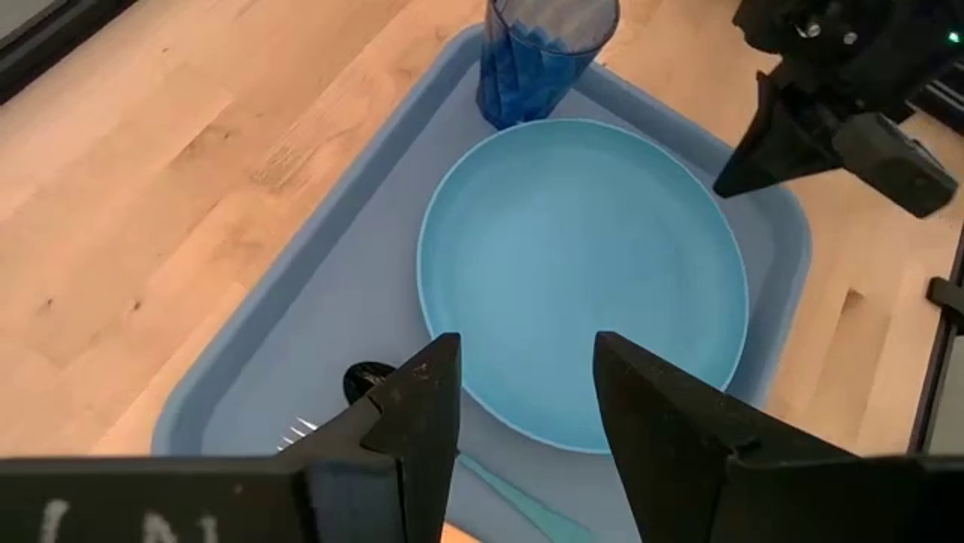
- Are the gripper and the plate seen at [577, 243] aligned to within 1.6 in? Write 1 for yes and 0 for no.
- 0
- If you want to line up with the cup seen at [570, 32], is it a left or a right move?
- Right, that's it.
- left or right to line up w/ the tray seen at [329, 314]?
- Left for the tray seen at [329, 314].
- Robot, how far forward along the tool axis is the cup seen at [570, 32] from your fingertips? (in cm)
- Close to 30.0 cm.
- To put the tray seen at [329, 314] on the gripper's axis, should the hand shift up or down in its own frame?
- Go down.
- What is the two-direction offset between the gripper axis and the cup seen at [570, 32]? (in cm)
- The gripper should go 5.1 cm right and 10.2 cm up.
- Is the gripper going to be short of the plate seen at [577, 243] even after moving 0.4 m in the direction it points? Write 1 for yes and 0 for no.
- 0
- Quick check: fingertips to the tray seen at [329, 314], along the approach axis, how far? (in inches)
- The tray seen at [329, 314] is 8.2 in ahead.
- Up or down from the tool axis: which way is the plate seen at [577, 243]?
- You'd move down.
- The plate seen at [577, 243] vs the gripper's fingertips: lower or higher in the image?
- In the image, the plate seen at [577, 243] appears higher than the gripper's fingertips.
